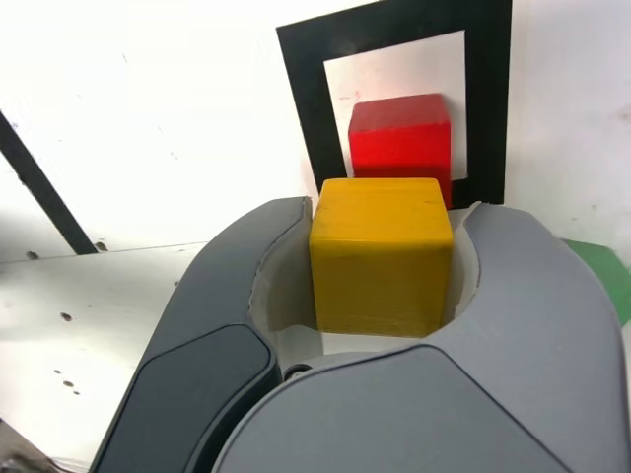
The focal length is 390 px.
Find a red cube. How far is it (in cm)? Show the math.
Location: (399, 137)
Edge pixels: (351, 152), (450, 150)
Size in the image = √((450 − 351)² + (152 − 150)²) = 99 px
Physical size ≈ 3.8 cm
Distance = focal length × physical size / size in the image = 390 × 3.8 / 99 = 15.0 cm
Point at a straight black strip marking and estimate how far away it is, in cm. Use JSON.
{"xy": [14, 150], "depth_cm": 23.4}
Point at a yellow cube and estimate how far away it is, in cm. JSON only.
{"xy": [376, 290], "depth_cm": 11.1}
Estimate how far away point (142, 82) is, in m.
0.196
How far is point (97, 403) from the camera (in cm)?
41.3
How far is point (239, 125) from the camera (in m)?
0.202
